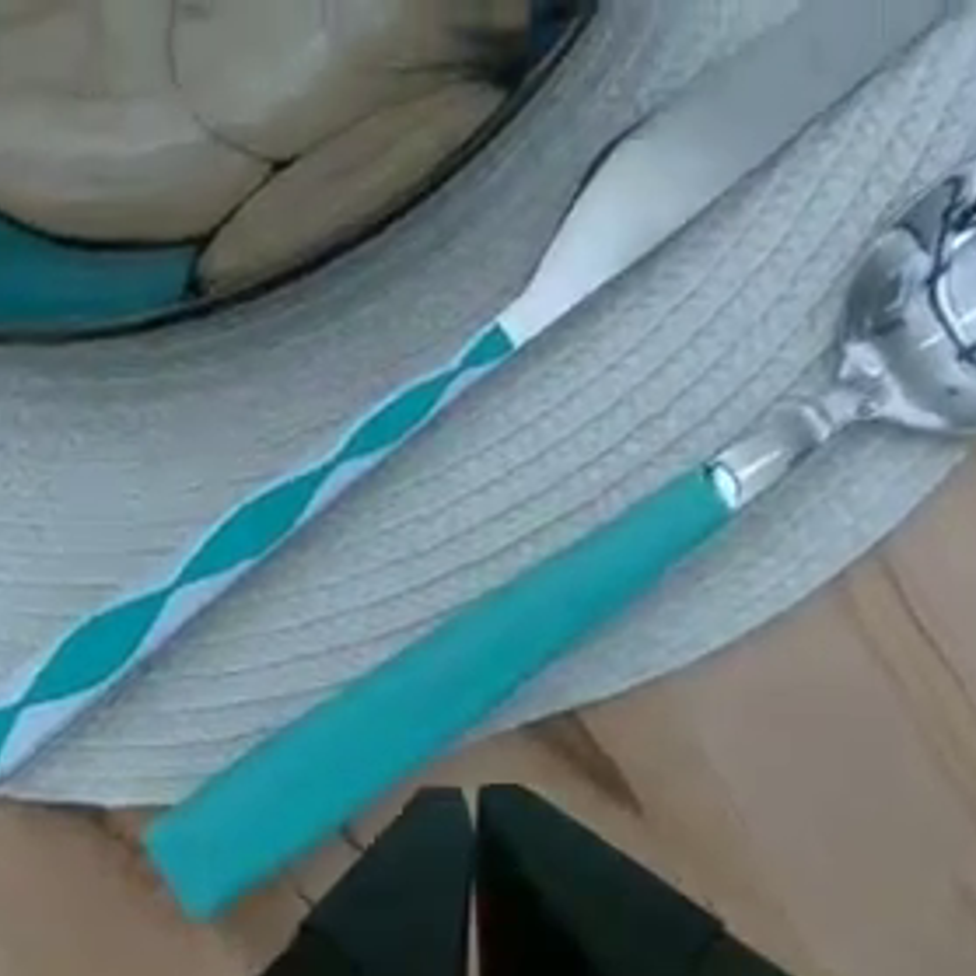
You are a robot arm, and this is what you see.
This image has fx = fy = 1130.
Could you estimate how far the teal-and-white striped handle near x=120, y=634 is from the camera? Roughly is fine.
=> approx. 8 in
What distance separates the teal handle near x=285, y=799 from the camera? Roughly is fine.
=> approx. 7 in
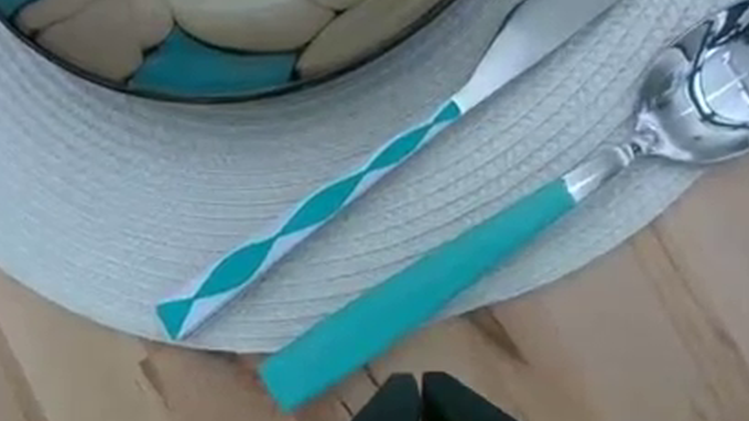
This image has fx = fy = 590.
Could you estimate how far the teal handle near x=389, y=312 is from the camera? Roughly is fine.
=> approx. 7 in
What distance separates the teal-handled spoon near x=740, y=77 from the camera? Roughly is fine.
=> approx. 6 in
